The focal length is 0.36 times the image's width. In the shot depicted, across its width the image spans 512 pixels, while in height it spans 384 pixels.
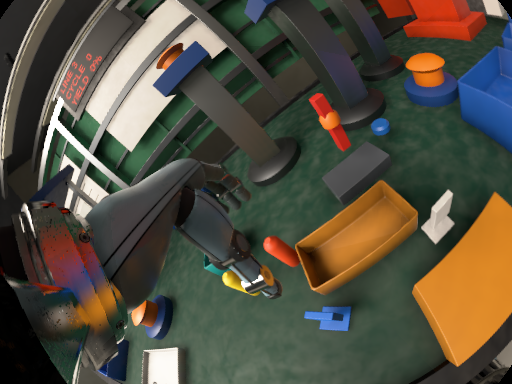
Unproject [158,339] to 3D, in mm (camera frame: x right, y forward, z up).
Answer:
(-379, 492, -573)

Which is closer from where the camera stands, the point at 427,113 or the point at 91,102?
the point at 427,113

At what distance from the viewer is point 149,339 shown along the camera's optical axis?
53.4cm

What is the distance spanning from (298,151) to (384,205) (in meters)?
0.379

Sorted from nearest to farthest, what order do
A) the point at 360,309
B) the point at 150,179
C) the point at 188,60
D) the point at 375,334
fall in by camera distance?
the point at 150,179 < the point at 375,334 < the point at 360,309 < the point at 188,60

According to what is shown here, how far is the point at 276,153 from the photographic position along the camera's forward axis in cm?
65.4

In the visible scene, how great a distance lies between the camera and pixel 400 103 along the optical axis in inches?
16.88

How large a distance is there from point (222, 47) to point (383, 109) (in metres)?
1.393

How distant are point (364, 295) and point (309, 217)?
0.237 m

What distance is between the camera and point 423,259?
0.206 m

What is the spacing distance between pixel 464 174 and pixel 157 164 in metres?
2.197

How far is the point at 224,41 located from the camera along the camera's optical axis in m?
1.165

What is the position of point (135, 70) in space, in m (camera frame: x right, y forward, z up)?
(-1.067, 1.157, 1.076)

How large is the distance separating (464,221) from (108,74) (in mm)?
2267

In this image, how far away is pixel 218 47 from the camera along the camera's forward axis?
3.968ft

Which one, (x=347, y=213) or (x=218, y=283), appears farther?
(x=218, y=283)

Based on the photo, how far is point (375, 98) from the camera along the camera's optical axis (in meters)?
0.462

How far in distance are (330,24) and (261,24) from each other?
2.363 feet

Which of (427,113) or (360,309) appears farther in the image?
(427,113)

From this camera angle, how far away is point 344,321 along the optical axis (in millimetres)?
236

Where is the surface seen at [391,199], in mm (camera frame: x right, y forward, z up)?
(270, 303, -15)

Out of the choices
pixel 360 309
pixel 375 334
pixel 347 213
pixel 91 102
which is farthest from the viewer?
pixel 91 102

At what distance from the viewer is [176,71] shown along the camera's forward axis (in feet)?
1.366
